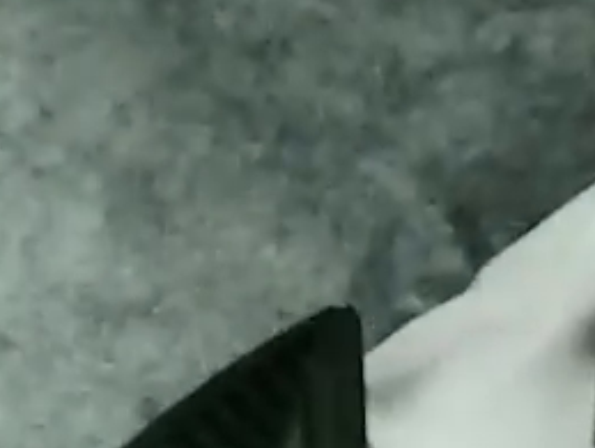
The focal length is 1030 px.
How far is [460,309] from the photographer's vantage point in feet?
0.442

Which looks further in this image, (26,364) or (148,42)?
(26,364)

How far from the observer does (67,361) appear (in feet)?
0.491

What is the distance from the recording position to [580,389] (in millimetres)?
131

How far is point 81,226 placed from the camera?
0.459 ft

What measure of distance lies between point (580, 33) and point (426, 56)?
1.9cm

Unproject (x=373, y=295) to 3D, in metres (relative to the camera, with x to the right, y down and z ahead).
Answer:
(0.010, 0.010, 0.140)

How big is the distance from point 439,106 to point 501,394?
0.038 m

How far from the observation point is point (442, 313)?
13.6 cm

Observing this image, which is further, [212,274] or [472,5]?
[212,274]

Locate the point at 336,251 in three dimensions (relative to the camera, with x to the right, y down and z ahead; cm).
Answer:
(0.5, 0.4, 13.7)

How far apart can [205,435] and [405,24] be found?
2.06 inches

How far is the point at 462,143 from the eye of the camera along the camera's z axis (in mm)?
129

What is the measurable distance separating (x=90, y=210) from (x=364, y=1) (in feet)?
0.149

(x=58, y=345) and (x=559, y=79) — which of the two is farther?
(x=58, y=345)

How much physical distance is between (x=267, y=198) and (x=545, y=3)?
0.043 meters

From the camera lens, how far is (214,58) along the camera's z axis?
0.128 m

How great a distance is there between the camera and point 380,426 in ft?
0.452

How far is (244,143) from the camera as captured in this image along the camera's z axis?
132mm

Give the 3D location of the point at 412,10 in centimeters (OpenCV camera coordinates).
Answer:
(1.4, -2.6, 12.2)
